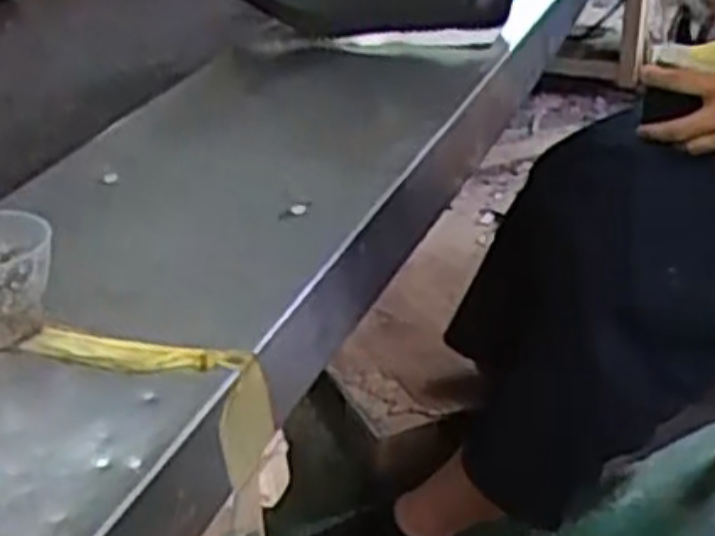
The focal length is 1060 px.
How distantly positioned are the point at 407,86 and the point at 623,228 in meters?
0.271

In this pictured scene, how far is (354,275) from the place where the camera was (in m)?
0.709

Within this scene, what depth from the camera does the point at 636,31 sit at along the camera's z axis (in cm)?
255.2

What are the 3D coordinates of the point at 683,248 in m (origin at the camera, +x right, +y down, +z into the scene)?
(0.297, -0.017, 0.952)

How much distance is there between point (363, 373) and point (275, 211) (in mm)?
825

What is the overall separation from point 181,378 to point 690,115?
63.8 cm

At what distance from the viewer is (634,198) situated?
100.9 cm

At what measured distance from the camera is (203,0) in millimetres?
1151

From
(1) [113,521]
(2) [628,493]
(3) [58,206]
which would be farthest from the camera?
(2) [628,493]

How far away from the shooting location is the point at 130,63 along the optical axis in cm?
98.2

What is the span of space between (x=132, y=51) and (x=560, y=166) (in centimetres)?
43.0

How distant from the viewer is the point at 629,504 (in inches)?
54.11

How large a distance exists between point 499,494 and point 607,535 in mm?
343

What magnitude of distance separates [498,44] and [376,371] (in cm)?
68.9

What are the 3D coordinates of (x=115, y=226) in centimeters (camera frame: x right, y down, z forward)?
(-14.6, -2.5, 66.0)

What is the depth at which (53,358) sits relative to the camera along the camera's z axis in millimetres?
521

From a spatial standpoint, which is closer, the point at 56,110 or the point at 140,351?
the point at 140,351

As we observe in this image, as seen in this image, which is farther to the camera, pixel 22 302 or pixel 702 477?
pixel 702 477

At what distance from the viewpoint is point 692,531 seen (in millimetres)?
1322

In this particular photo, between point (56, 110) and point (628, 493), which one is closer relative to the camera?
point (56, 110)

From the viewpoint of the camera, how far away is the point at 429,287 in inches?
66.33

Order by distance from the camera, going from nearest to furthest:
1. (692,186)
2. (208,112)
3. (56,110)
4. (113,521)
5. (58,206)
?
1. (113,521)
2. (58,206)
3. (208,112)
4. (56,110)
5. (692,186)

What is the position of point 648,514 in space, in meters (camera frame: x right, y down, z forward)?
(0.373, 0.317, 1.356)
